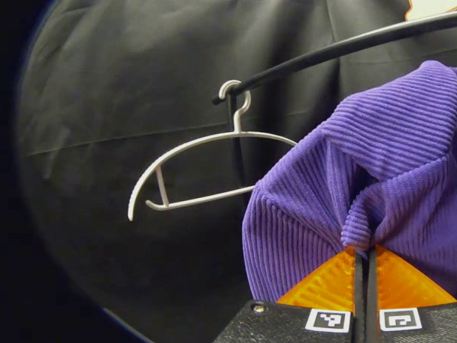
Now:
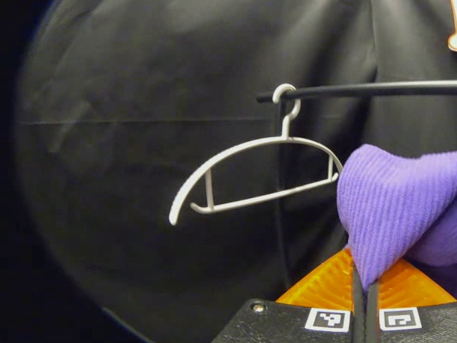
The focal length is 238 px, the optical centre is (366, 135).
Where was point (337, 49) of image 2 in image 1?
[294, 46]
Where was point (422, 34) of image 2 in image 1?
[379, 16]
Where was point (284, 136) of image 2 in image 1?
[237, 131]
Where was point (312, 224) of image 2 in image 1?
hidden
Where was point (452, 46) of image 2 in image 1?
[409, 22]
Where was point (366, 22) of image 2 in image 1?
[322, 15]
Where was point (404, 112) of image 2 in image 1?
hidden
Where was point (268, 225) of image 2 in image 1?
hidden
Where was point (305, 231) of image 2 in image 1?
hidden
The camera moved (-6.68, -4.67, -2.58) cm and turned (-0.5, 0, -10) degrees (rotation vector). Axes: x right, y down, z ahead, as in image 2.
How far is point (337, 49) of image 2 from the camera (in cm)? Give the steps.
Match in image 1: (294, 46)
Lens distortion: too large to triangulate
Depth by eye: about 63.5 cm
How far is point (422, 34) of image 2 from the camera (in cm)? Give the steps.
Match in image 1: (379, 16)
Lens distortion: too large to triangulate
Depth by eye: about 68.6 cm
